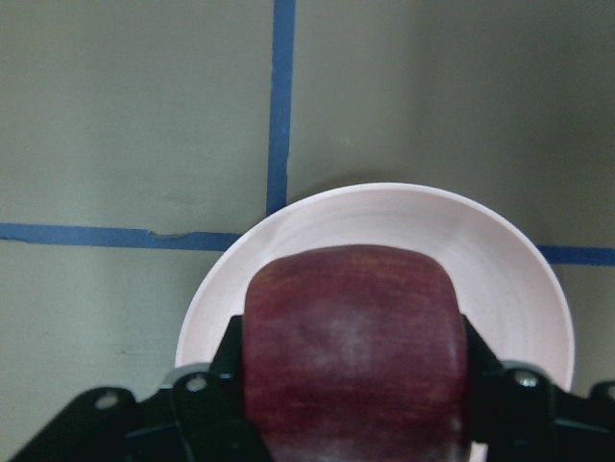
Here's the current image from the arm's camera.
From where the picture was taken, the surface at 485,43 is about 21.6 cm away.
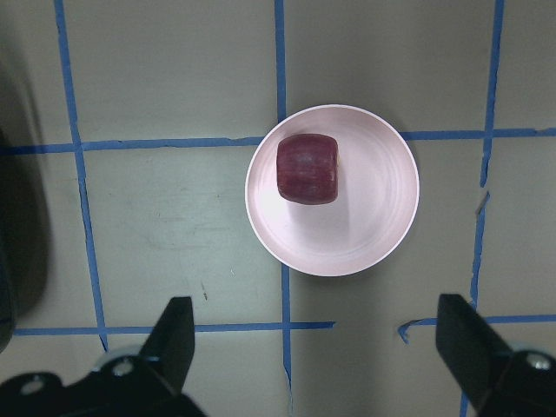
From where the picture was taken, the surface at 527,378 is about 9.2 cm away.
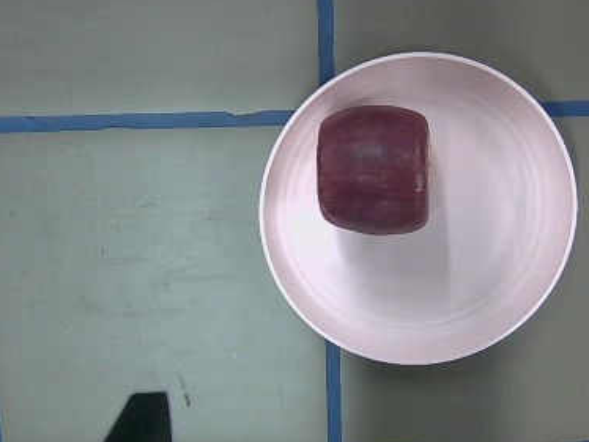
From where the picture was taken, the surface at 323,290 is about 48.3 cm away.
